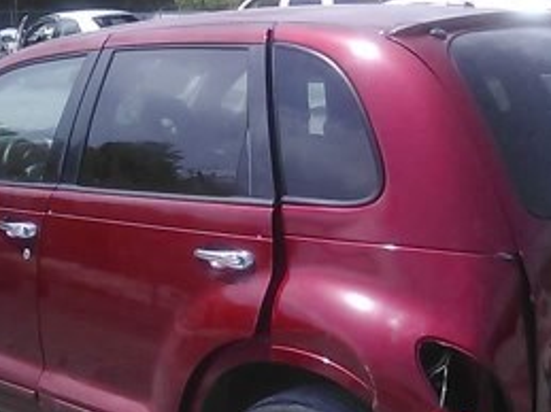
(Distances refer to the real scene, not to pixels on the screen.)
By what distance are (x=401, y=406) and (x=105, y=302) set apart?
1.27 meters

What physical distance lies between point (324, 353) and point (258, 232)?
46 centimetres

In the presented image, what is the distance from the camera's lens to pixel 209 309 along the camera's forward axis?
3.75 meters

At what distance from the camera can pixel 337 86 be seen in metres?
3.69

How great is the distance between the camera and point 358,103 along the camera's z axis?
3.62 meters

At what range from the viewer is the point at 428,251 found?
3.33 meters

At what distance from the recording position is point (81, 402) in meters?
4.25

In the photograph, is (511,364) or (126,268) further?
(126,268)

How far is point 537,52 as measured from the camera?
153 inches

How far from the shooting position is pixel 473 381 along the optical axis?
3.26 m

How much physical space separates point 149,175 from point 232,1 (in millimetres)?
35252

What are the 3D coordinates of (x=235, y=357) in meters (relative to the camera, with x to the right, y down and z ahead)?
(-0.12, 0.46, 3.70)

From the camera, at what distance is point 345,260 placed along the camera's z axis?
11.5 feet

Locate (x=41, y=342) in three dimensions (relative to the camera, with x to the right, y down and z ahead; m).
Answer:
(-0.85, 0.50, 4.42)

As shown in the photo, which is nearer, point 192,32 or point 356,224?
point 356,224

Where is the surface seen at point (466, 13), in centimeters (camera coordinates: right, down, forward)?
(61, -61, 395)

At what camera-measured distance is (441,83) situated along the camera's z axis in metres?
3.51

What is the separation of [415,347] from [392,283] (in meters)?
0.21

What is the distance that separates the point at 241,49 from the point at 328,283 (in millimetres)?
911

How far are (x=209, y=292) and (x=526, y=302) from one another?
1.01 meters
